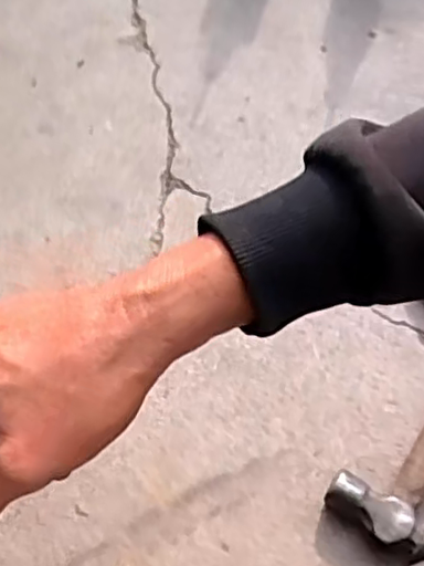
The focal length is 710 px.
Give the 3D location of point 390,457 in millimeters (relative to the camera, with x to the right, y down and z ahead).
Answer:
(171, 166, 671)

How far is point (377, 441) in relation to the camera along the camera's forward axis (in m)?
0.677

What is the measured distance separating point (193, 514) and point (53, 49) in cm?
64.2

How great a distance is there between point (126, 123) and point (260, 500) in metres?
0.481

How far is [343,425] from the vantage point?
689mm

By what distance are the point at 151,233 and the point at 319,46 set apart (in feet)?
1.207

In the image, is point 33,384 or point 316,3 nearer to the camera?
point 33,384

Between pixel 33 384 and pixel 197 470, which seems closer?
pixel 33 384

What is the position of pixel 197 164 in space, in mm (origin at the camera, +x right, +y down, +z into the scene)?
(-17, -144, 865)

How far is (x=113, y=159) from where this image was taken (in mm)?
857

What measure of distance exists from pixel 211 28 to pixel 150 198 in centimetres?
28.9

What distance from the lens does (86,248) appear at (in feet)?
2.620

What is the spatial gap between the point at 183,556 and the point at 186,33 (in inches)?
25.58

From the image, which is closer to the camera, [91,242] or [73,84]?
[91,242]

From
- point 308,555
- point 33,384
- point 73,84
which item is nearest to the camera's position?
point 33,384

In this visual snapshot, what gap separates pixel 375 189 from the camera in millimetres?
277

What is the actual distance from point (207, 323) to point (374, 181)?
8.7 cm

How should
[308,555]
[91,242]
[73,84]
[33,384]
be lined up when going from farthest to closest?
1. [73,84]
2. [91,242]
3. [308,555]
4. [33,384]

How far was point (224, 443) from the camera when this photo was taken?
677 mm

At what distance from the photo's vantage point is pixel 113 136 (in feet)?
2.871

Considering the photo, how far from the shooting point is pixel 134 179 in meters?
0.850

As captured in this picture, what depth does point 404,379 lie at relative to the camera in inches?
27.80

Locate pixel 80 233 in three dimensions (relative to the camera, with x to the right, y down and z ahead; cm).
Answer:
(-14.5, -5.5, 80.0)
